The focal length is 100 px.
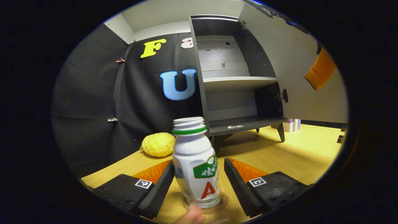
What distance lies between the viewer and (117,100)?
2.439ft

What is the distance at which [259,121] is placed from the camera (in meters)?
0.381

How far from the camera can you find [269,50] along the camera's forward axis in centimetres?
29.9

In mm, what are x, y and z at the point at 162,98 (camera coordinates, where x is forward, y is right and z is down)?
(800, -301, -144)

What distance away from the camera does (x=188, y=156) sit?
0.101 m

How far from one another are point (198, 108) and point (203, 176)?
724 mm

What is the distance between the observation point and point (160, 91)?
798 mm

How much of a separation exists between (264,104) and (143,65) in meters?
1.093

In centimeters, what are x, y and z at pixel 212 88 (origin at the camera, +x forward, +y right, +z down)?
(45.6, 6.8, -12.9)

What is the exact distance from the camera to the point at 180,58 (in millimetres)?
820

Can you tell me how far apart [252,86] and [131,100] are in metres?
0.970

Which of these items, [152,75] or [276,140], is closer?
[276,140]

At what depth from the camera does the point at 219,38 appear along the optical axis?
0.595 metres

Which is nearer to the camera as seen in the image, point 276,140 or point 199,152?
point 199,152

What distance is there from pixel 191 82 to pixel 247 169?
2.677ft

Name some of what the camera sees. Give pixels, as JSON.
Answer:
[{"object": "coaster", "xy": [222, 201]}]

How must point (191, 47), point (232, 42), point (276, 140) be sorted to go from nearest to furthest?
point (276, 140) < point (232, 42) < point (191, 47)

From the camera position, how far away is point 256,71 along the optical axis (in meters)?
0.502
